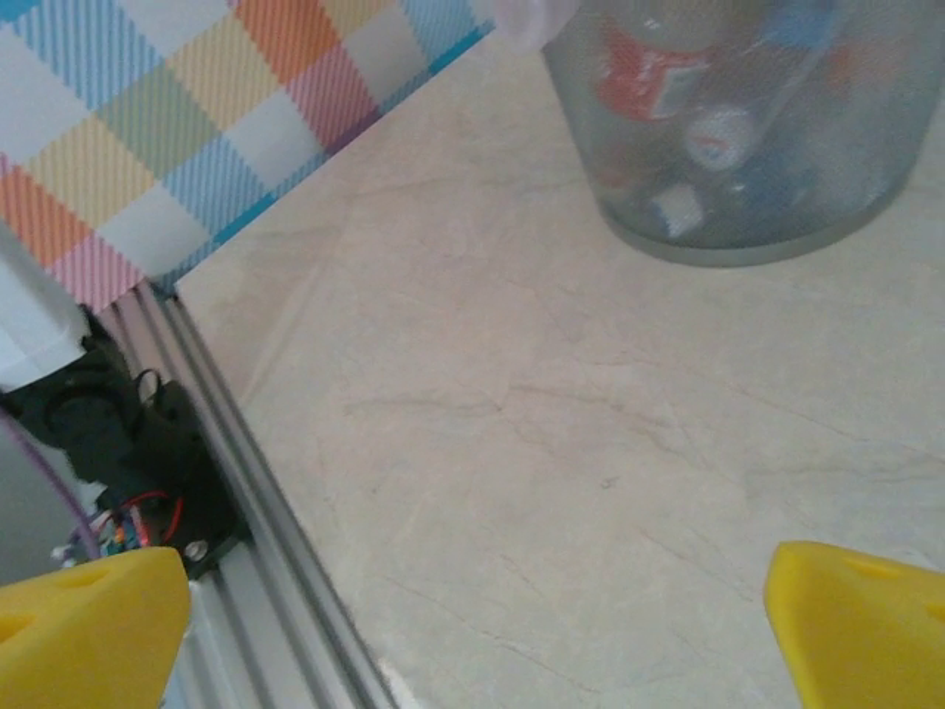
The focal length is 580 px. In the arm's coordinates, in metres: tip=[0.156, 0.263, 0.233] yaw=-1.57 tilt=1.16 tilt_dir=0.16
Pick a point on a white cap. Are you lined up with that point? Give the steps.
White cap: pixel (529, 22)
Going straight down, the gripper lands: below the picture
Error right in the picture ~ 0.020 m
Error up in the picture ~ 0.261 m
Picture right, in the arm's axes = (cos(yaw), sin(yaw)) = (cos(-1.57), sin(-1.57)) = (0.001, -1.000)
Picture up, in the arm's axes = (-sin(yaw), cos(yaw)) = (1.000, 0.001)
Move = error right * picture right + error up * picture up = 0.020 * (0.001, -1.000) + 0.261 * (1.000, 0.001) = (0.261, -0.020) m
New position = tip + move = (0.156, 0.263) + (0.261, -0.020) = (0.417, 0.243) m
Length of the move = sqrt(0.261**2 + (-0.020)**2) = 0.262 m
Lined up (within 0.02 m)? 0.262 >= 0.02, so no
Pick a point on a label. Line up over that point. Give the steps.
Label: pixel (647, 81)
Going straight down, the gripper lands: below the picture
Error right in the picture ~ 0.068 m
Error up in the picture ~ 0.260 m
Picture right, in the arm's axes = (cos(yaw), sin(yaw)) = (cos(-1.57), sin(-1.57)) = (0.001, -1.000)
Picture up, in the arm's axes = (-sin(yaw), cos(yaw)) = (1.000, 0.001)
Move = error right * picture right + error up * picture up = 0.068 * (0.001, -1.000) + 0.260 * (1.000, 0.001) = (0.260, -0.068) m
New position = tip + move = (0.156, 0.263) + (0.260, -0.068) = (0.416, 0.195) m
Length of the move = sqrt(0.260**2 + (-0.068)**2) = 0.269 m
Lined up before the move (within 0.02 m)? 0.269 >= 0.02, so no
